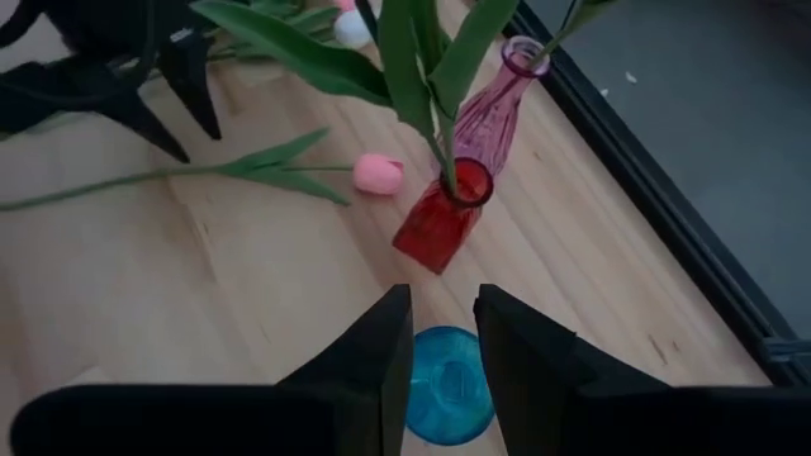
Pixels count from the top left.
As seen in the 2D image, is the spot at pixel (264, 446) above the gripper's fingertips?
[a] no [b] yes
a
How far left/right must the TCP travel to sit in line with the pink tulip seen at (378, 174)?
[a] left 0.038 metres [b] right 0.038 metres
a
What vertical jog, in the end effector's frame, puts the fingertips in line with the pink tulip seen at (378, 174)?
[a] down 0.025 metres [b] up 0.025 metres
a
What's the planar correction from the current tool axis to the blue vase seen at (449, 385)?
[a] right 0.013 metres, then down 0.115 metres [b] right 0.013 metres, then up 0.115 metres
a
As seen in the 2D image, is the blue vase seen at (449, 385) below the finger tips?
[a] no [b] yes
b
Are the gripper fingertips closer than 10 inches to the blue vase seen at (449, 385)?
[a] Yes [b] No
a
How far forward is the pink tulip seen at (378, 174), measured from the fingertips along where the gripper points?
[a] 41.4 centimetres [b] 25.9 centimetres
b
